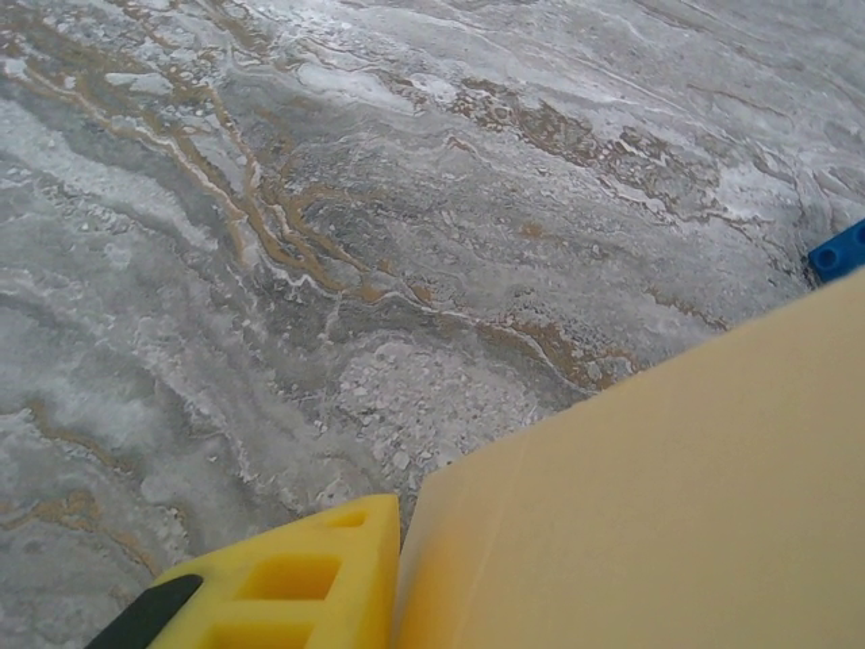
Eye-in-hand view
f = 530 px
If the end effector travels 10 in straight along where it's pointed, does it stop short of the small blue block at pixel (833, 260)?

no

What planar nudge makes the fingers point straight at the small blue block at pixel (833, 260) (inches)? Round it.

6 to the right and 0 up

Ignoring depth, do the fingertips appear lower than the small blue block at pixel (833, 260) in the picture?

yes

